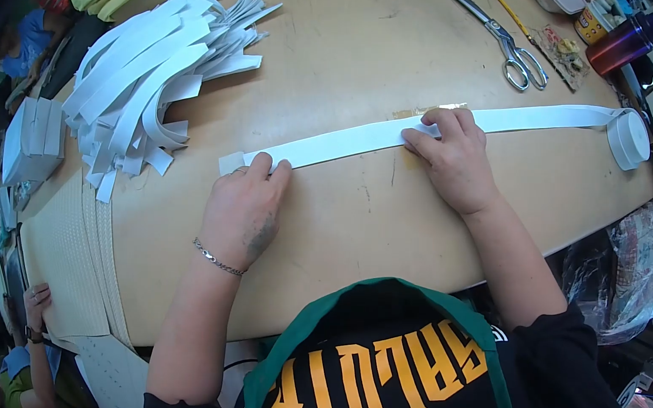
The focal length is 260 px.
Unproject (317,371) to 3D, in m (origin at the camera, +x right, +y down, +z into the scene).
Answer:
(-0.010, 0.134, 0.180)

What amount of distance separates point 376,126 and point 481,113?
5.46 inches

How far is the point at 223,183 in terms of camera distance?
8.96 inches

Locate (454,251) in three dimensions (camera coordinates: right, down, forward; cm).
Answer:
(14.8, 5.4, 27.4)

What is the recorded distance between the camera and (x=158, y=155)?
0.309 meters

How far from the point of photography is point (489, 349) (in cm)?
14.0

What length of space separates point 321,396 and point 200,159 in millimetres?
299

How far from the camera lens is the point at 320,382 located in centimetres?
17.2

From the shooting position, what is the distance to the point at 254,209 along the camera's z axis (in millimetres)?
223

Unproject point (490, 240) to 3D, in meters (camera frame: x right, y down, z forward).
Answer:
(0.165, 0.034, 0.226)

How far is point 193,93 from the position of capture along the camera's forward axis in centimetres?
25.4

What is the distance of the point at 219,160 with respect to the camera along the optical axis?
30.4 centimetres

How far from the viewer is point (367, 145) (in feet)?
0.953

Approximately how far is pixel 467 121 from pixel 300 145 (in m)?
0.185

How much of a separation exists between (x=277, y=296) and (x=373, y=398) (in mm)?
159

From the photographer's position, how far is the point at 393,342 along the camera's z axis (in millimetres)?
205
